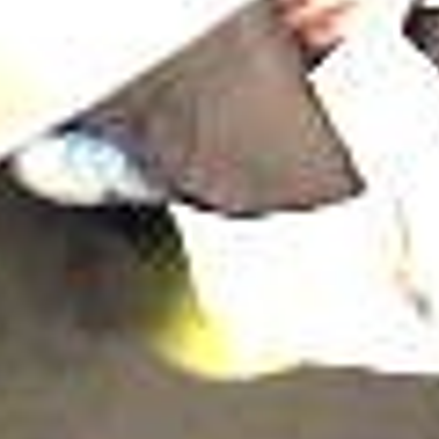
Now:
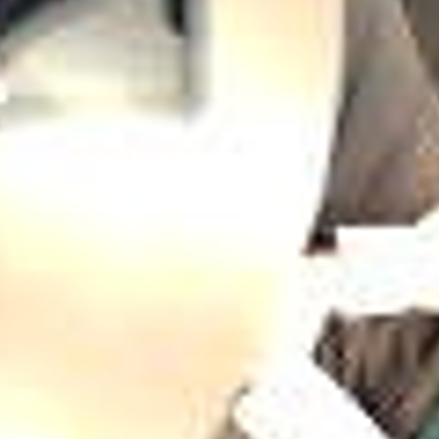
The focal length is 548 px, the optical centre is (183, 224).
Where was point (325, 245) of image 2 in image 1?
out of view
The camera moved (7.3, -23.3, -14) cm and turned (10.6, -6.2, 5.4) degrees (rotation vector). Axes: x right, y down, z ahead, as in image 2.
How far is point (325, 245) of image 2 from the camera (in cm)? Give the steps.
Same point in image 1: out of view, so can't triangulate
Estimated depth ≈ 59.0 cm
